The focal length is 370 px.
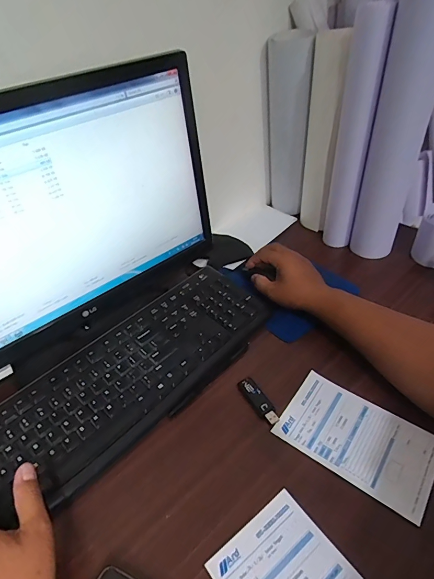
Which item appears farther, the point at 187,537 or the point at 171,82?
the point at 171,82

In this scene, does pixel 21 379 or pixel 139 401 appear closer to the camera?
pixel 139 401

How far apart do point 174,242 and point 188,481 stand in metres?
0.319

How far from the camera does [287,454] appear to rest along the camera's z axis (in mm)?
415

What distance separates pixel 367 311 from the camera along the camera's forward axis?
0.492m

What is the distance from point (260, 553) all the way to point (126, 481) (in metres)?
0.154

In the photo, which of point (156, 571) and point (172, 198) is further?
point (172, 198)

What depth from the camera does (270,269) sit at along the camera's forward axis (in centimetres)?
60.0

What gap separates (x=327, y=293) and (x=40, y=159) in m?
0.403

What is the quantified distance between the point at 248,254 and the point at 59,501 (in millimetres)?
485

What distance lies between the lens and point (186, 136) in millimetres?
483

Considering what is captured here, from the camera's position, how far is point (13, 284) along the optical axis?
16.35 inches

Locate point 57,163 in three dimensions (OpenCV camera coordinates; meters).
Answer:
(-0.171, -0.135, 0.393)

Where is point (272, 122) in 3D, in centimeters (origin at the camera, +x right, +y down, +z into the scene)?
(10.8, -32.7, 72.4)

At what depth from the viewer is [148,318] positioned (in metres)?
0.551

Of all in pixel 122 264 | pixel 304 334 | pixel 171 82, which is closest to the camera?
pixel 171 82

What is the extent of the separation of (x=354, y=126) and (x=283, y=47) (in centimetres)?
19.0

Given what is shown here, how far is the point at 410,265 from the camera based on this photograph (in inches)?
25.49

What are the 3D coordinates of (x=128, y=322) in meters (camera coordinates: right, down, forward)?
(-0.132, 0.050, 0.544)

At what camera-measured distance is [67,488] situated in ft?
1.269

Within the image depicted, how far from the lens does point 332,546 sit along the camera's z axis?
0.347 metres

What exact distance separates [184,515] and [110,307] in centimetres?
32.9

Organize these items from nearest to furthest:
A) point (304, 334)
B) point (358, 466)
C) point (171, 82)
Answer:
1. point (358, 466)
2. point (171, 82)
3. point (304, 334)
